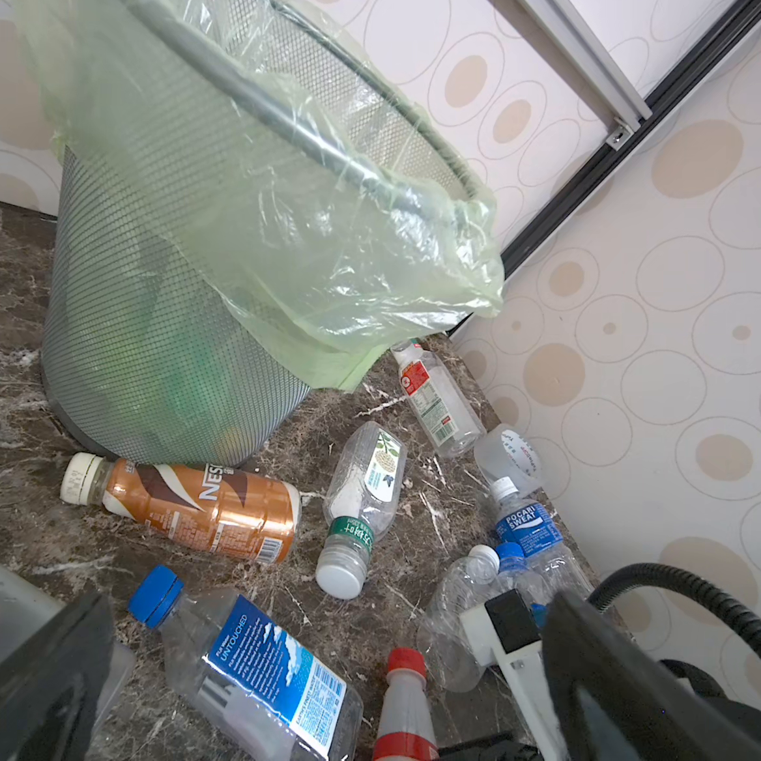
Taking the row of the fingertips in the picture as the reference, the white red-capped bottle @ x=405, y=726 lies below it.
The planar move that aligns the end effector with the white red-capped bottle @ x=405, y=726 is 58 mm to the right and 252 mm down.
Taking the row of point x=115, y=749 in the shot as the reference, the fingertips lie above it.
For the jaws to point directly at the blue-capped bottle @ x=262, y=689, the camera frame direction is down.
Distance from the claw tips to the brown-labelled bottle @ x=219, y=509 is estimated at 231 mm.
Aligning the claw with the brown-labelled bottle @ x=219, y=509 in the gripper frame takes 71 mm to the left and 133 mm down.
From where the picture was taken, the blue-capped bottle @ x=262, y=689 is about 255 mm away.
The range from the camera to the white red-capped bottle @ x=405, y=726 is 301 mm.
